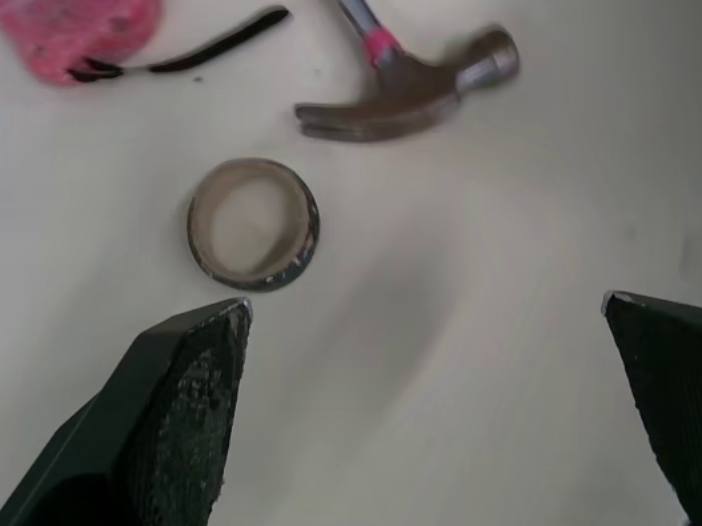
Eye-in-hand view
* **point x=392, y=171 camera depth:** 17 centimetres.
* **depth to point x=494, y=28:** 18 centimetres.
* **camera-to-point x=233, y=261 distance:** 16 centimetres.
